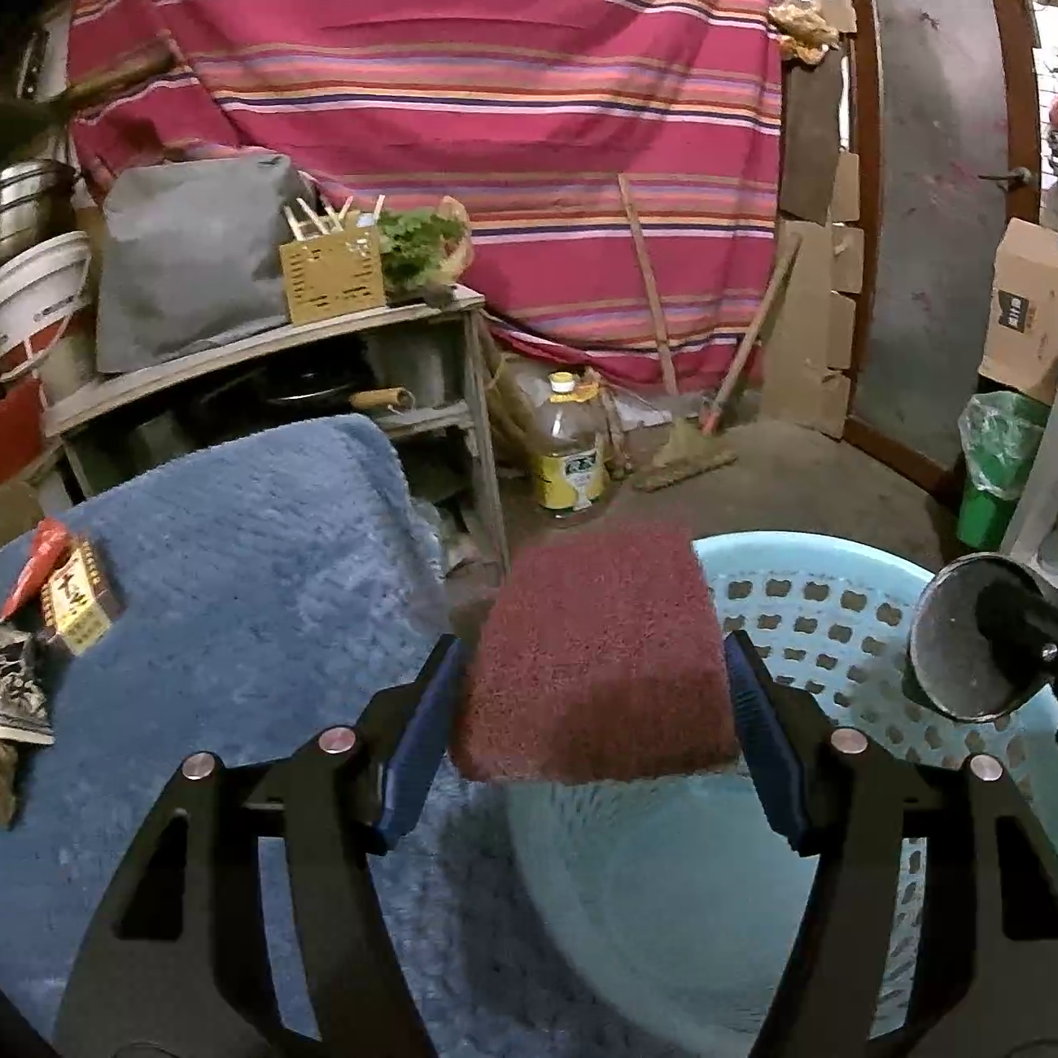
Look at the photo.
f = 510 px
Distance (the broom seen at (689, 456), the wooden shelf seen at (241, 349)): 1.084 m
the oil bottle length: 0.319 m
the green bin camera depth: 0.687 m
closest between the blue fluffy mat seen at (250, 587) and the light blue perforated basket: The blue fluffy mat
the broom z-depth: 1.327 m
